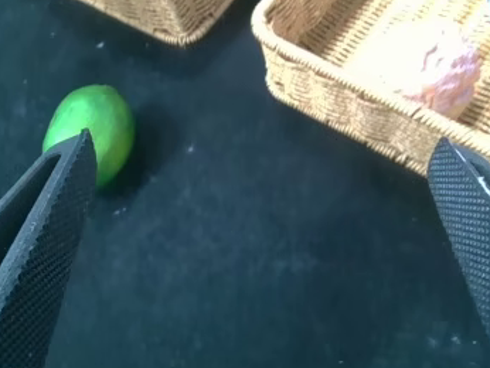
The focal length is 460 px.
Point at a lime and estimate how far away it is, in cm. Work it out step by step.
Position in the image: (94, 109)
Endpoints: (58, 106), (128, 152)
Span in pixels = √((128 − 58)² + (152 − 106)²) = 84 px
Actual span ≈ 6.1 cm
Depth = focal length × actual span / span in pixels = 460 × 6.1 / 84 = 33.4 cm
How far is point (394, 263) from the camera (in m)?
0.286
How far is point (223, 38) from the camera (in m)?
0.406
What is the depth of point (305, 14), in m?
0.358
